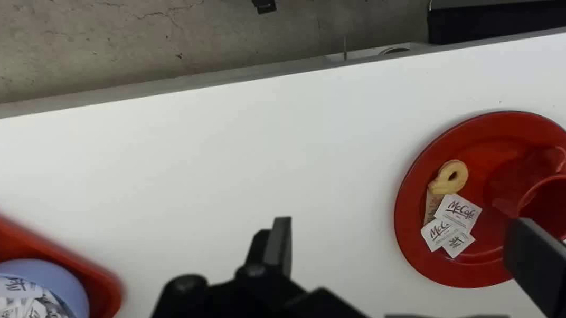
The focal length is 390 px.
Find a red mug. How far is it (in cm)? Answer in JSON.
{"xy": [525, 193], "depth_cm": 45.0}
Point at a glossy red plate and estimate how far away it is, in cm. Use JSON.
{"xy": [494, 137], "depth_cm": 48.8}
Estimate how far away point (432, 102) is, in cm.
47.2
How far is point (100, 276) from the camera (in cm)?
51.0
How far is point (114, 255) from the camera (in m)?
0.515
